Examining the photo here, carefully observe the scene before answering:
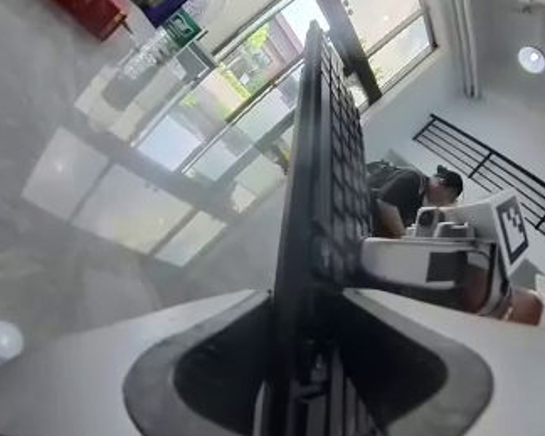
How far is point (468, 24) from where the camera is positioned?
287.3 centimetres

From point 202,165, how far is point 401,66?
5288mm

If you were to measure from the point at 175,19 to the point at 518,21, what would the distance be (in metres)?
5.867

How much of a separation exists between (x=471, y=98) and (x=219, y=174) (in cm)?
644.6

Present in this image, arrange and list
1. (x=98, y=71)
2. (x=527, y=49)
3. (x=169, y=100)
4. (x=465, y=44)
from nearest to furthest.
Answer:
(x=98, y=71), (x=169, y=100), (x=527, y=49), (x=465, y=44)

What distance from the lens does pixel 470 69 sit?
146.81 inches

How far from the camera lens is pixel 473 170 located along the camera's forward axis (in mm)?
3844

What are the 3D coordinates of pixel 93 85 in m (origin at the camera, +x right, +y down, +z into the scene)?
(-0.181, -0.120, 0.204)

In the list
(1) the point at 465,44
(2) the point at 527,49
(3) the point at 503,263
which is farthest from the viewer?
(1) the point at 465,44

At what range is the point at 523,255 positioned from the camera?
0.541ft

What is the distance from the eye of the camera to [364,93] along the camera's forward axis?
160.33 inches

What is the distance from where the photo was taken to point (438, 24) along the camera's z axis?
328.4 centimetres

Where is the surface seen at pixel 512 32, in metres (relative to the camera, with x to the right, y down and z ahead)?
(4.527, -3.307, 2.694)

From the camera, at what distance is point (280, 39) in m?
3.036

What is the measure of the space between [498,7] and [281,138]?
4.902 meters

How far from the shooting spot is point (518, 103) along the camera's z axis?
3.482 m

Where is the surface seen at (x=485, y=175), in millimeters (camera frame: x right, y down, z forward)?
(3880, -611, 3678)

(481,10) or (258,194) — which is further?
(481,10)

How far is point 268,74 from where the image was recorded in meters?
3.354

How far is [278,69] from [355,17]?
156.8cm

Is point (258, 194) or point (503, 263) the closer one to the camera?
point (503, 263)

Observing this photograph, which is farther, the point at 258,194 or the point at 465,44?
the point at 465,44

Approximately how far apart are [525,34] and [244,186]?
19.666 feet
